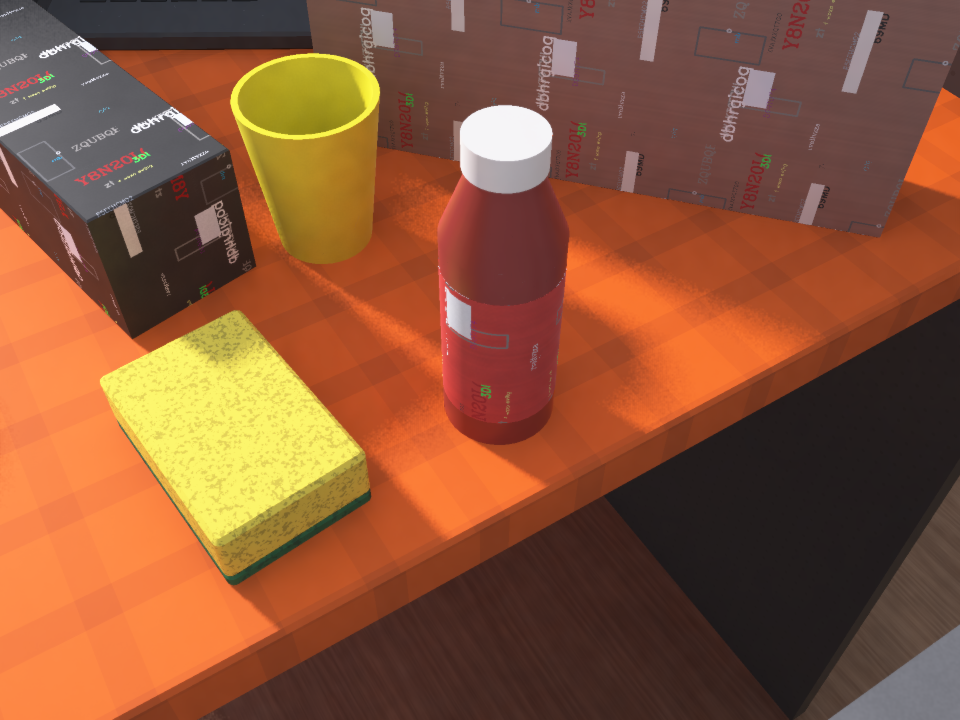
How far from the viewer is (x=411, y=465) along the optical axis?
0.40 metres

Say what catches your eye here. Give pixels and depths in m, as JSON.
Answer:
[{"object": "sponge", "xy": [238, 444], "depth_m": 0.371}]

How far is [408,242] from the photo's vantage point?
0.49m

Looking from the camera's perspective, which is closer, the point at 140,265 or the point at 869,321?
the point at 140,265

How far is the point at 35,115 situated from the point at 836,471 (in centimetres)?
65.2

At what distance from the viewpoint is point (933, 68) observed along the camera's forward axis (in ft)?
1.39

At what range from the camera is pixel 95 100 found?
0.45m

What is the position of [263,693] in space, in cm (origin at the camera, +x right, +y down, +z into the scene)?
(-23.7, 36.5, 107.6)

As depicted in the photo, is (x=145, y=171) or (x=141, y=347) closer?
(x=145, y=171)

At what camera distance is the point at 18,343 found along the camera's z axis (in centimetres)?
44.6

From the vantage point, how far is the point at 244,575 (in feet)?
1.20

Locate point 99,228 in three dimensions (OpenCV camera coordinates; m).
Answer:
(-0.155, -0.053, 0.400)

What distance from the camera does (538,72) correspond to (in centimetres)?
47.8

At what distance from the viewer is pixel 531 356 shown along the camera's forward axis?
371mm

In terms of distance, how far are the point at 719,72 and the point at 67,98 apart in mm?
298

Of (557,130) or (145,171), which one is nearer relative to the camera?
(145,171)

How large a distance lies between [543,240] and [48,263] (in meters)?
0.27

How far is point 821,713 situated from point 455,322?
0.89 meters
